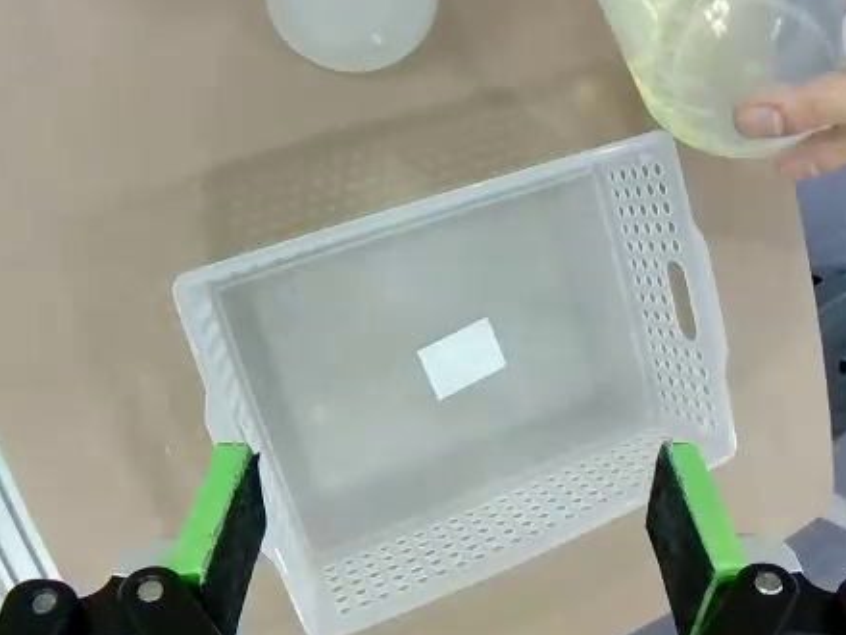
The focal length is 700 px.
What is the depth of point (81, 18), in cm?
36.2
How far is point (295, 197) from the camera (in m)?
0.41
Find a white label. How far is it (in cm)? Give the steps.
Location: (468, 356)
Endpoints: (427, 376), (497, 341)
Size in the image = √((497 − 427)² + (376 − 341)²) = 78 px
Actual size ≈ 5.0 cm
Distance = focal length × actual size ÷ size in the image = 700 × 5.0 ÷ 78 = 44.9 cm
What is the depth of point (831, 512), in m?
0.84
